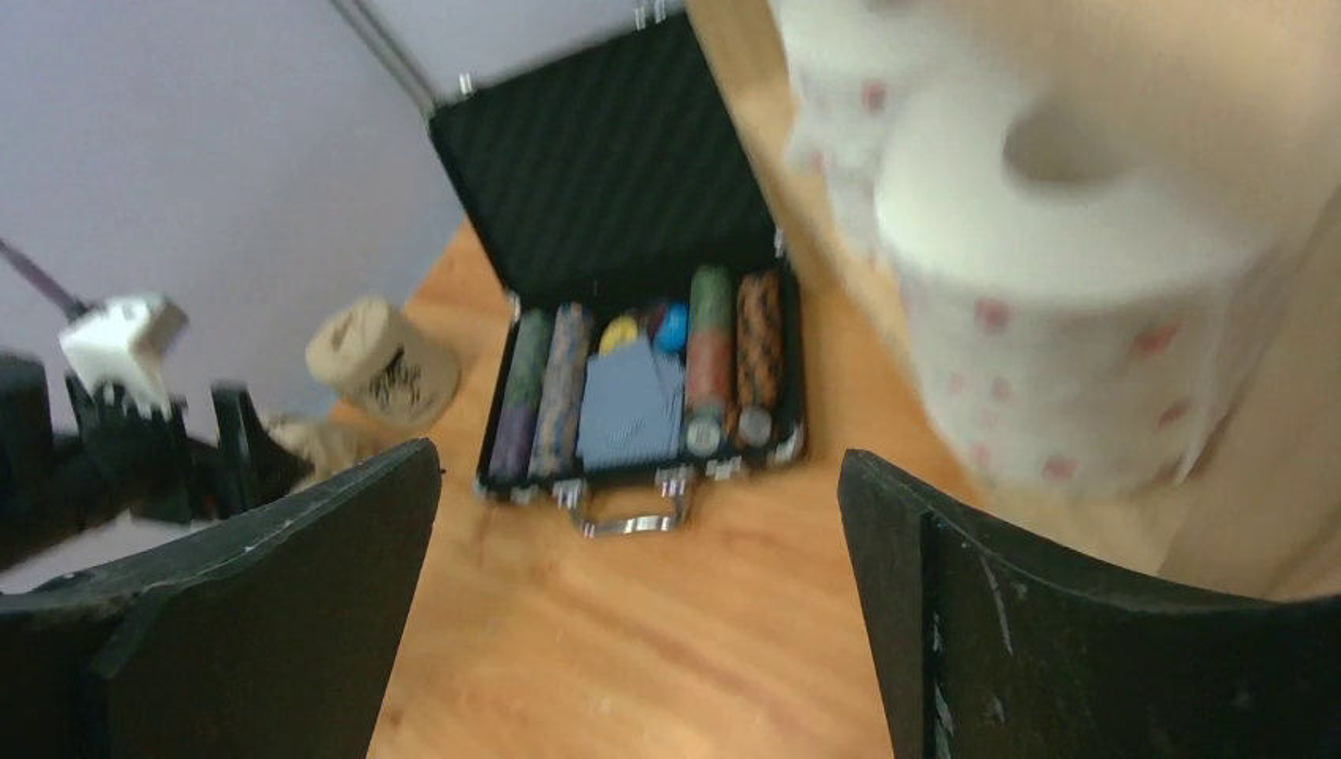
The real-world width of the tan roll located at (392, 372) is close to 3.8 in.
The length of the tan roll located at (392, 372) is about 5.9 in.
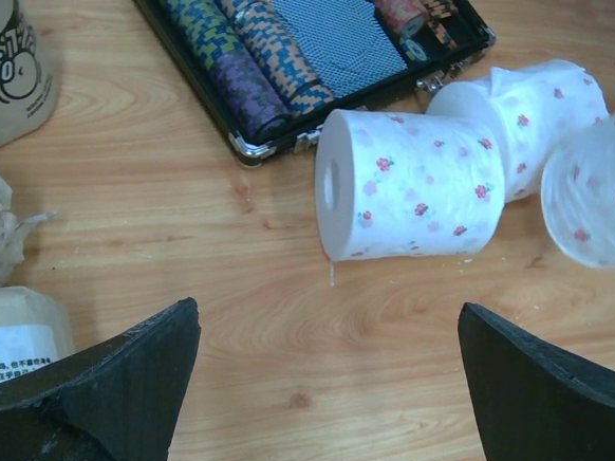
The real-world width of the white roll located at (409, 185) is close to 5.6 in.
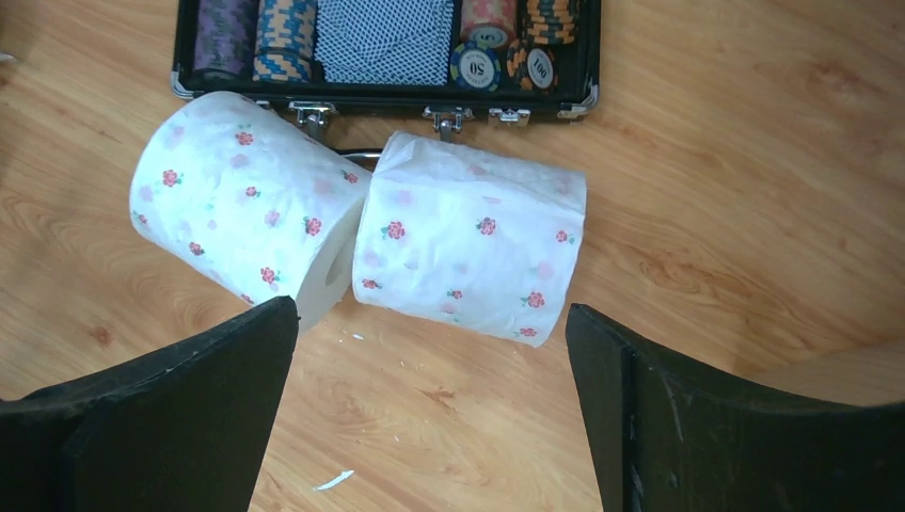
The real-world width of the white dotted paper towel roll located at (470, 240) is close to 4.4 in.
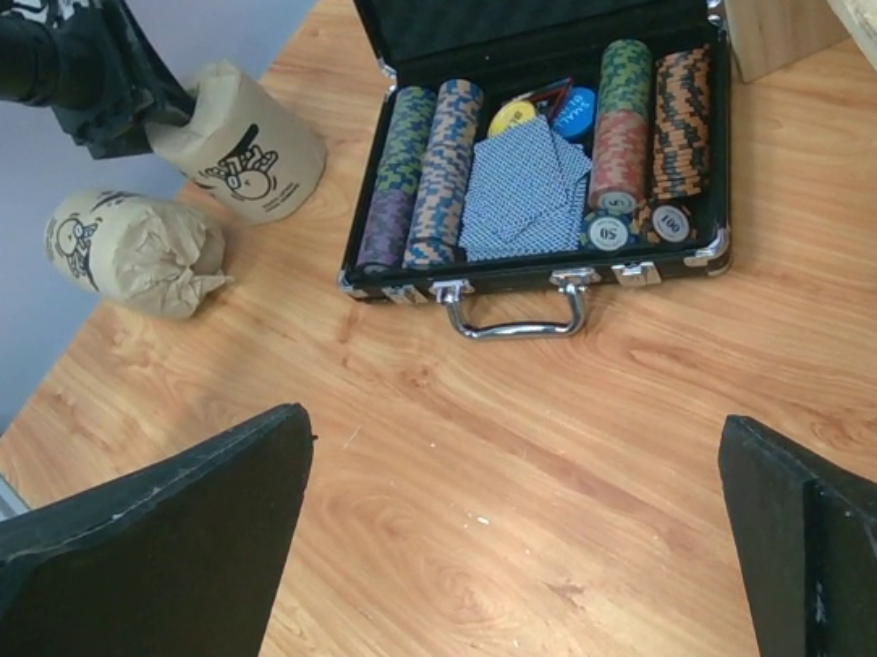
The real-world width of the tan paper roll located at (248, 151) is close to 4.6 in.
